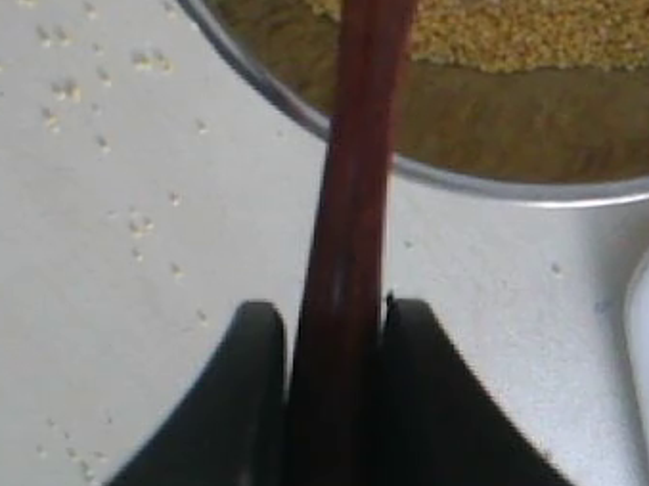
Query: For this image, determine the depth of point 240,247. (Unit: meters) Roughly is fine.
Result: The depth is 0.22 meters.
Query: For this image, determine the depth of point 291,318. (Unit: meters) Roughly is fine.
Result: The depth is 0.23 meters.
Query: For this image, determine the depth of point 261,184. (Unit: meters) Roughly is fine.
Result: The depth is 0.21 meters.
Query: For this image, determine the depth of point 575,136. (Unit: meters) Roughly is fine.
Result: The depth is 0.15 meters.
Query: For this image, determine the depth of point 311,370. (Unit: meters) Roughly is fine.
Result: The depth is 0.11 meters.
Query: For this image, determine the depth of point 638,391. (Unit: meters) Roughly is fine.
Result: The depth is 0.26 meters.
